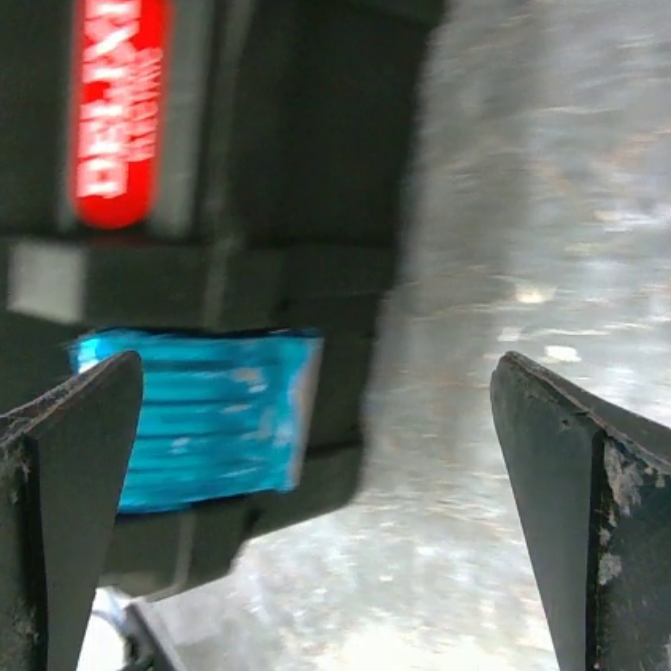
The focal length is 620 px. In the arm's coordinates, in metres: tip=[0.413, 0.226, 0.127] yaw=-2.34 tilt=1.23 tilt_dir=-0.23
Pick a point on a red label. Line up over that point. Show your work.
Red label: pixel (122, 19)
Spot straight below the gripper: (586, 350)
Error right in the picture ≈ -0.061 m
Error up in the picture ≈ 0.104 m
Picture right, in the arm's axes = (cos(yaw), sin(yaw)) = (cos(-2.34), sin(-2.34)) = (-0.696, -0.718)
Picture up, in the arm's axes = (-sin(yaw), cos(yaw)) = (0.718, -0.696)
Move = error right × picture right + error up × picture up = -0.061 × (-0.696, -0.718) + 0.104 × (0.718, -0.696) = (0.117, -0.029) m
Target = tip + move = (0.413, 0.226) + (0.117, -0.029) = (0.530, 0.197) m
Length of the move = √(0.117² + (-0.029)²) = 0.121 m
Lined up before the move (within 0.02 m)? 0.121 ≥ 0.02, so no
